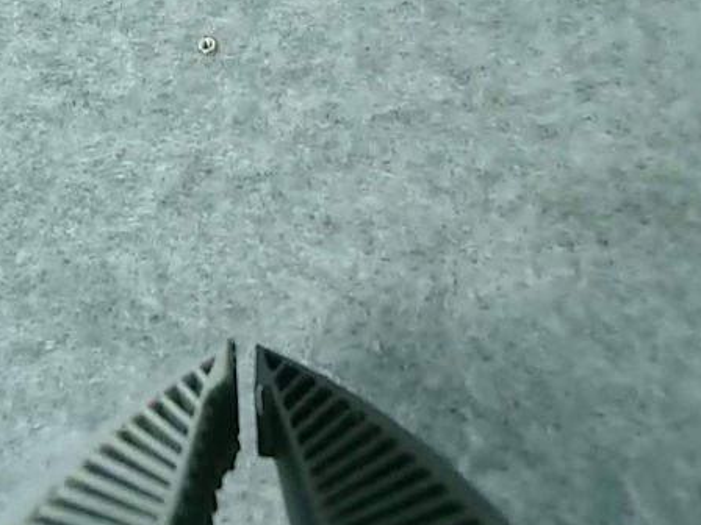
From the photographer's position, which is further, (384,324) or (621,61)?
(621,61)

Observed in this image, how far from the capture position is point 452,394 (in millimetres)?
178

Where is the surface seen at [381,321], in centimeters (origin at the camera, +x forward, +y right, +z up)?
(18.4, 0.8, -1.5)

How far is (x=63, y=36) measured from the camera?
0.698 feet

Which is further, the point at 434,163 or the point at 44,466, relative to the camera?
the point at 434,163

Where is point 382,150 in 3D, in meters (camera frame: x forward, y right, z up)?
(0.198, 0.009, 0.032)

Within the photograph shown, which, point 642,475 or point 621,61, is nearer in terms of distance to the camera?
point 642,475

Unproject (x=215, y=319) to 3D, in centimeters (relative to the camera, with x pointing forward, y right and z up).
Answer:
(18.5, -3.6, -1.5)

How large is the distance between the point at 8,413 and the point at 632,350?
158 mm

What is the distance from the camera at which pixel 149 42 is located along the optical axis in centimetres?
21.1

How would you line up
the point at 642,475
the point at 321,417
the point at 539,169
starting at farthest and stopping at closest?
the point at 539,169 → the point at 642,475 → the point at 321,417

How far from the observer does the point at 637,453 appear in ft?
0.57

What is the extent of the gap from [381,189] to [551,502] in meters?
0.09

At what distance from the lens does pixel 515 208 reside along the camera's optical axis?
193mm

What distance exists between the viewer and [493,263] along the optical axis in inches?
7.40

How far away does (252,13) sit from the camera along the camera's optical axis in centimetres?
21.4

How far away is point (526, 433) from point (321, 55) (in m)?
0.12

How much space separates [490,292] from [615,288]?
0.03 metres

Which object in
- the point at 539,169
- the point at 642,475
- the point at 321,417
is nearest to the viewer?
the point at 321,417

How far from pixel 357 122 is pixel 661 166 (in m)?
0.08

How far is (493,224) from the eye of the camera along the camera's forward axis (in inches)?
7.54

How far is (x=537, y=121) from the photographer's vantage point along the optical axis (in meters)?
0.20
